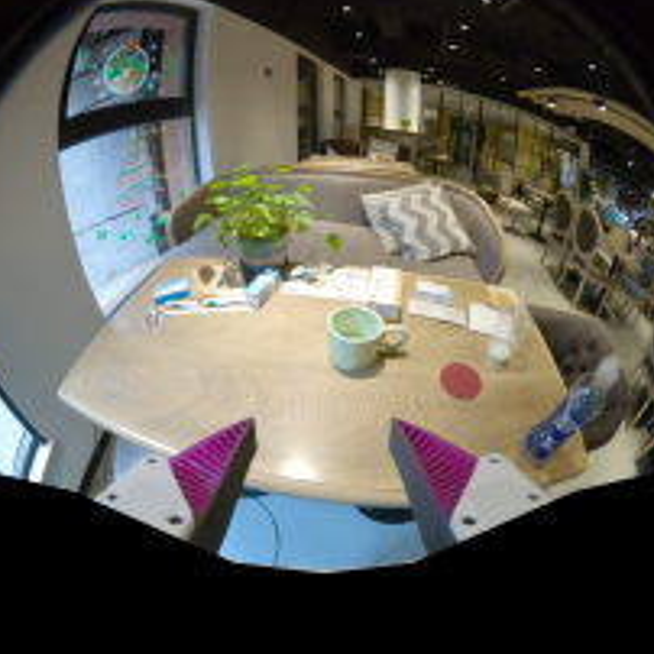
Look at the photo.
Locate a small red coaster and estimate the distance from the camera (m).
(461, 380), 0.51 m

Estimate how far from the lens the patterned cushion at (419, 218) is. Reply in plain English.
Its depth is about 1.32 m.

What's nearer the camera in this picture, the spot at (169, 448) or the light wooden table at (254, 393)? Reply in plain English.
Closer: the spot at (169, 448)

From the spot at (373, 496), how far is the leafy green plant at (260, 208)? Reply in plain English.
approx 0.65 m

